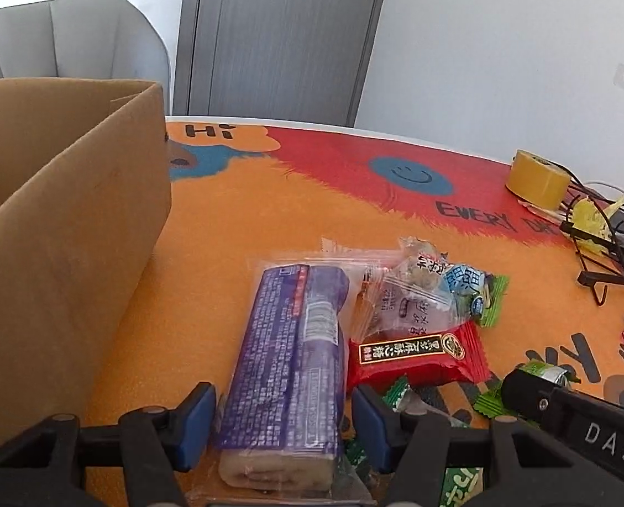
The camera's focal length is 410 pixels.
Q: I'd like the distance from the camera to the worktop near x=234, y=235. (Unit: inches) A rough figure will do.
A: 10 inches
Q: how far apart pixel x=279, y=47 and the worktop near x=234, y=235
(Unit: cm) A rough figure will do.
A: 170 centimeters
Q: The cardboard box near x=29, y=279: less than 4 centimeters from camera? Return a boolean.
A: false
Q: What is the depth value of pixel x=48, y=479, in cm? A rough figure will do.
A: 5 centimeters
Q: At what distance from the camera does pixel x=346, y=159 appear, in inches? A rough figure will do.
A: 16 inches
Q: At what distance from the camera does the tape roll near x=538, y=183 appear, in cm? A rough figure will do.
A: 44 centimeters
